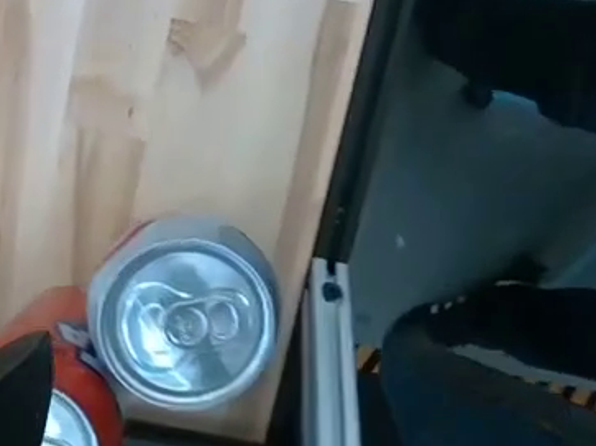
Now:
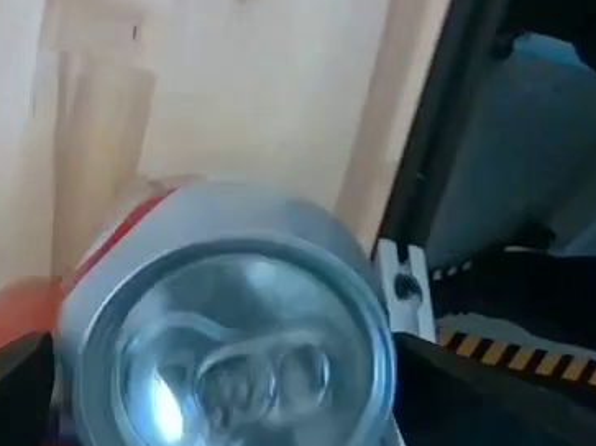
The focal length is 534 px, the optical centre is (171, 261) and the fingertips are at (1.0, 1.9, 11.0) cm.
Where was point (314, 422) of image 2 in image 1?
[232, 348]
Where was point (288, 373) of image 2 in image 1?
[215, 319]
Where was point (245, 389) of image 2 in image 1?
[191, 327]
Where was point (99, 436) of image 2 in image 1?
[109, 355]
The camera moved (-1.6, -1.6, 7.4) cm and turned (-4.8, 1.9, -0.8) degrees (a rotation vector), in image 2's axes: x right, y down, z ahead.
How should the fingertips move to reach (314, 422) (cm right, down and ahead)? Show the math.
In image 1: (232, 348)
Lens distortion: small
Corrected for the turn = (232, 348) rotated by (4.8, -1.9, 0.8) degrees = (213, 303)
Shift in y = 303 - 422 = -119 px
Pixels from centre = 303 - 261 = 42 px
Depth = (focal length * move down - pixels from centre * move ahead) / shift = (534 * (-1.6) - 42 * 7.4) / (-119) = (-854.4 - 310.8) / (-119) = -1165.2 / (-119) = 9.8 cm
Right of the camera = (x - centre x) * depth / focal length = (314 - 171) * 9.8 / 534 = 2.6 cm
Down from the camera = (y - centre y) * depth / focal length = (422 - 261) * 9.8 / 534 = 3.0 cm
From the fingertips = (right, down, depth) - fingertips = (2.6, 3.0, 9.8) - (1.0, 1.9, 11.0) = (1.6, 1.1, -1.2) cm
Would the fingertips close on that exact spot? yes
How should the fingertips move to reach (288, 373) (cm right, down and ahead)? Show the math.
In image 1: (215, 319)
Lens distortion: small
Corrected for the turn = (215, 319) rotated by (4.8, -1.9, 0.8) degrees = (197, 274)
Shift in y = 274 - 373 = -99 px
Pixels from centre = 274 - 261 = 13 px
Depth = (focal length * move down - pixels from centre * move ahead) / shift = (534 * (-1.6) - 13 * 7.4) / (-99) = (-854.4 - 96.2) / (-99) = -950.6 / (-99) = 9.6 cm
Right of the camera = (x - centre x) * depth / focal length = (288 - 171) * 9.6 / 534 = 2.1 cm
Down from the camera = (y - centre y) * depth / focal length = (373 - 261) * 9.6 / 534 = 2.0 cm
From the fingertips = (right, down, depth) - fingertips = (2.1, 2.0, 9.6) - (1.0, 1.9, 11.0) = (1.1, 0.1, -1.4) cm
Would the fingertips close on that exact spot? yes
